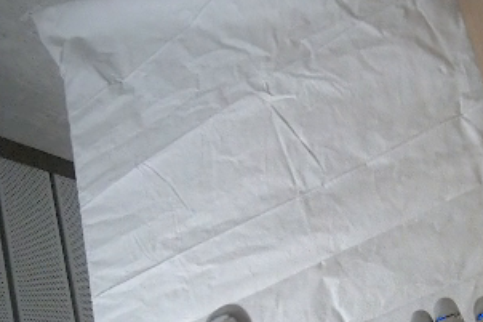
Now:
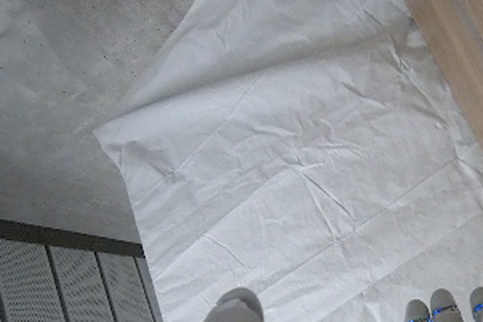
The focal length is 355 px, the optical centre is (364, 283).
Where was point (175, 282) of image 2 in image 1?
[104, 214]
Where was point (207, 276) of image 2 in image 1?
[142, 213]
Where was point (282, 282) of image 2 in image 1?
[228, 235]
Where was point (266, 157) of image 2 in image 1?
[230, 79]
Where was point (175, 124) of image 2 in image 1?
[129, 22]
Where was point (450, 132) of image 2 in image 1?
[456, 80]
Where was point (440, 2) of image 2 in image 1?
out of view
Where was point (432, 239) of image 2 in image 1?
[414, 211]
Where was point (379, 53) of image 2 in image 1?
out of view
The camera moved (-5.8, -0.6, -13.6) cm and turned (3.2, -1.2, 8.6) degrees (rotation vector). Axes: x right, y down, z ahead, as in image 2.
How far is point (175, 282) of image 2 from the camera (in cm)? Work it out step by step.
Match in image 1: (104, 214)
Lens distortion: small, but non-square pixels can throw off triangulation
Depth ≈ 88.8 cm
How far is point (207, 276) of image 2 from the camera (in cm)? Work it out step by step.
Match in image 1: (142, 213)
Lens distortion: small, but non-square pixels can throw off triangulation
Depth ≈ 86.0 cm
